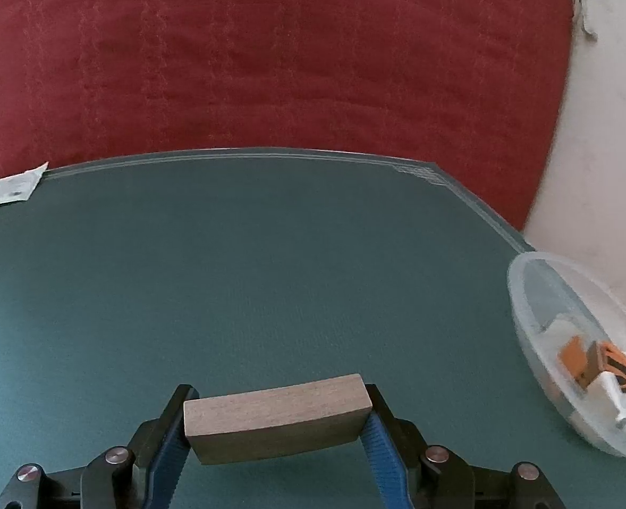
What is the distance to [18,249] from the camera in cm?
21.9

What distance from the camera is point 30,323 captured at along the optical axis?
0.520 feet

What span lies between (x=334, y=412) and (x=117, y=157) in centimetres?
47.8

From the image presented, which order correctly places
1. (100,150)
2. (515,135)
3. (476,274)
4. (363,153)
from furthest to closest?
(515,135) > (363,153) > (100,150) > (476,274)

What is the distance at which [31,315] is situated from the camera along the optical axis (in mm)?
164

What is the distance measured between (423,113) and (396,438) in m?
0.62

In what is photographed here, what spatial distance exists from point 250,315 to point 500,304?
0.703ft

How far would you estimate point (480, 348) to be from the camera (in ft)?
0.68

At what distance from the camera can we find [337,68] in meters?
0.49

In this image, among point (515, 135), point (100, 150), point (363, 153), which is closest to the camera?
point (100, 150)

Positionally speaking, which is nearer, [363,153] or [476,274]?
[476,274]

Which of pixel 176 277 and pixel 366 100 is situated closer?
pixel 176 277

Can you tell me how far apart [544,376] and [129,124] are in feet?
1.91

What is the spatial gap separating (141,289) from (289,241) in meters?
0.13

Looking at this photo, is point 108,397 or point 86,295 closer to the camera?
point 108,397

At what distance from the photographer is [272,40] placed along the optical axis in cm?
43.3

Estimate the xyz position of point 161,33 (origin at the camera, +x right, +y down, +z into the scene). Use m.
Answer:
(-0.210, -0.344, 0.371)

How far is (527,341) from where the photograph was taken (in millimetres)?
181

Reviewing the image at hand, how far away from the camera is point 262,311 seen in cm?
20.5

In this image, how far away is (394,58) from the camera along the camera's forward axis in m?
0.50

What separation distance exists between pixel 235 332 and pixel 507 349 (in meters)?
0.20

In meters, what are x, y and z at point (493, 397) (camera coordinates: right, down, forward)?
(0.119, 0.085, 0.173)

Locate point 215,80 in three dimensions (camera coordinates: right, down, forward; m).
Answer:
(-0.141, -0.276, 0.441)
